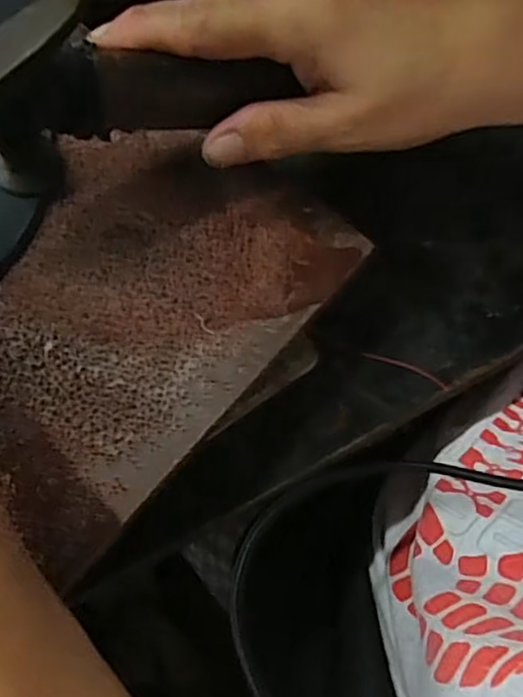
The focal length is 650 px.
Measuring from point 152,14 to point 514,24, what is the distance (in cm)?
12.6

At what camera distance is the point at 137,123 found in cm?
25.9

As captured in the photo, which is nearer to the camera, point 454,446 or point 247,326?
point 247,326

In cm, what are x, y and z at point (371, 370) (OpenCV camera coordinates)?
(5.0, 1.2, 30.9)

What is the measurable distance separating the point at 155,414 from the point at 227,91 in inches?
4.97

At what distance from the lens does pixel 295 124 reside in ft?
0.833

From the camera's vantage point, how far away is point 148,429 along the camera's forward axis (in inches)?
10.16

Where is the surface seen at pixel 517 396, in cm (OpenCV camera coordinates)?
(13.0, 2.7, 34.1)

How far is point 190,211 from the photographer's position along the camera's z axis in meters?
0.290

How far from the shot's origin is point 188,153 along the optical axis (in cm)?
29.8

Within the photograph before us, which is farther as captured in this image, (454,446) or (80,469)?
(454,446)

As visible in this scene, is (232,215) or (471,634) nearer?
(471,634)

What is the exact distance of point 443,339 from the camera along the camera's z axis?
1.033 ft

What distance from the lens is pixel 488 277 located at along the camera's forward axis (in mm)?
326

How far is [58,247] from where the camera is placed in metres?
0.285

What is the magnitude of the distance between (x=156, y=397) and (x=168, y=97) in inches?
4.52

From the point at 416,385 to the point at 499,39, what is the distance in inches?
5.52

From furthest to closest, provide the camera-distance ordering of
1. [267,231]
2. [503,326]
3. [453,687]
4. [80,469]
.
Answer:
[503,326] > [267,231] > [80,469] > [453,687]

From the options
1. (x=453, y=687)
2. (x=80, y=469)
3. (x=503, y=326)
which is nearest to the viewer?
(x=453, y=687)

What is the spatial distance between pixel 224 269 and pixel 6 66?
0.109 metres

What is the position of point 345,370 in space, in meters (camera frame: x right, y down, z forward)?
(0.038, 0.012, 0.309)

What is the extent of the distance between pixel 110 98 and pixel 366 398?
16.6 cm

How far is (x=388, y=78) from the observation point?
239 mm
